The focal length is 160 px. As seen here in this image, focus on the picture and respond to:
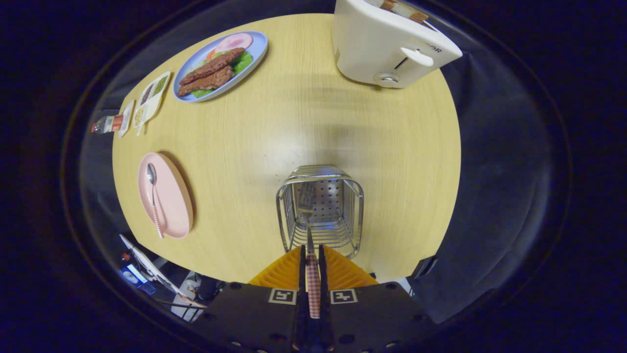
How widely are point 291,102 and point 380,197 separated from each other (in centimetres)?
22.0

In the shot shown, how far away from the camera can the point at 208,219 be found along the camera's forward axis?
0.829ft

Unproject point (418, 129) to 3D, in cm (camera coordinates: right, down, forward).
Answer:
(16.8, -9.8, 21.3)

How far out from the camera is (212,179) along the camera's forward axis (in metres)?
0.233

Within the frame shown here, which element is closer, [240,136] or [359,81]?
[359,81]

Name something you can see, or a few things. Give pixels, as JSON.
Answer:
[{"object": "small bottle", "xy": [108, 125]}, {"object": "pink plate", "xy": [169, 201]}, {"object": "white divided dish", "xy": [152, 95]}, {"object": "wire cutlery holder", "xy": [321, 208]}, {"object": "white toaster", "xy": [392, 43]}]

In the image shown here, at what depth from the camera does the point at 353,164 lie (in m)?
0.229

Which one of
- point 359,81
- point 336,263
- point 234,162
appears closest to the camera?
point 336,263

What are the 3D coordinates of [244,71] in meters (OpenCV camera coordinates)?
(-0.111, -0.187, 0.160)

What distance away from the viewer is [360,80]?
0.578 ft

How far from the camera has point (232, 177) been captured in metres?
0.233

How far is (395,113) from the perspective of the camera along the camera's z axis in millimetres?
207

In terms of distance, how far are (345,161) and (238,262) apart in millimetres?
339

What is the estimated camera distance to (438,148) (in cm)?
22.0

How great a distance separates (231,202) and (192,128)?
0.588 feet

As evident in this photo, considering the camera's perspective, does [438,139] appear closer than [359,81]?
No

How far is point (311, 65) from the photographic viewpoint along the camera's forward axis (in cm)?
18.6

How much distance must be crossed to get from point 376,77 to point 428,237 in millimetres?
370
